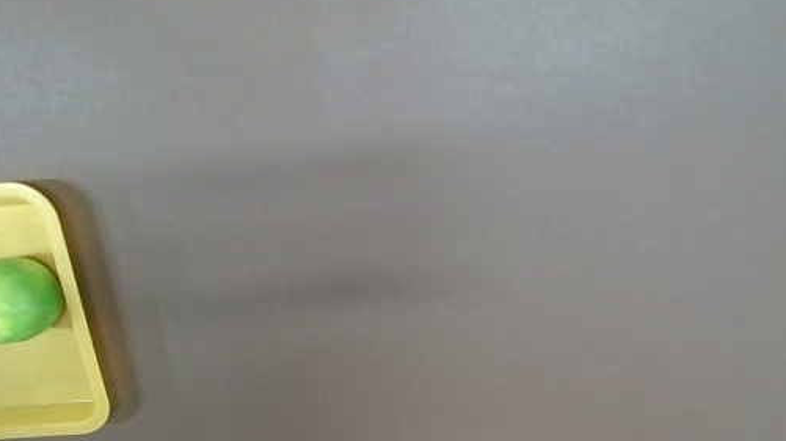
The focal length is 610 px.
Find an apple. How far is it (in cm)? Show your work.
Pixel: (10, 298)
Edge pixels: (3, 260), (15, 341)
Span in the image = sqrt((15 - 3)^2 + (341 - 260)^2) = 82 px
Actual span: about 7.5 cm
Distance from the camera = focal length * actual span / span in the image = 610 * 7.5 / 82 = 55.8 cm
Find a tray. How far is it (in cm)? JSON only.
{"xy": [33, 388], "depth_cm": 64.8}
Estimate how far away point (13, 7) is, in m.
0.523
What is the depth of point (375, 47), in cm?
53.8
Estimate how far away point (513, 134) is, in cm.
56.5
